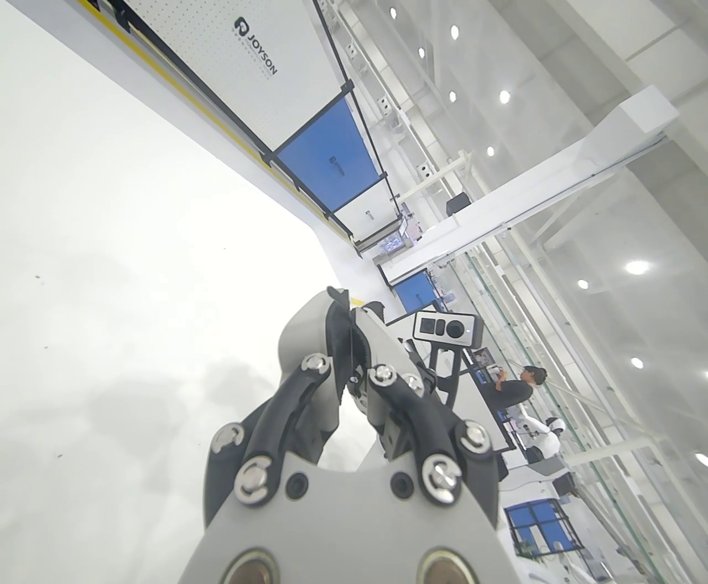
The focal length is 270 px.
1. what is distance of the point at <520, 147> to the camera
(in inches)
147.4 in.
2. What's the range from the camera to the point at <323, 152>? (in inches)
92.2 in.
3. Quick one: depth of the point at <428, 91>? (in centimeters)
494.2 cm.
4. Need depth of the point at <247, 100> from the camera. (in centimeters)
166.3 cm.
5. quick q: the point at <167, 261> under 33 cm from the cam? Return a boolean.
True
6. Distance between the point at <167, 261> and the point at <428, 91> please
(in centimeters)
660.2 cm.
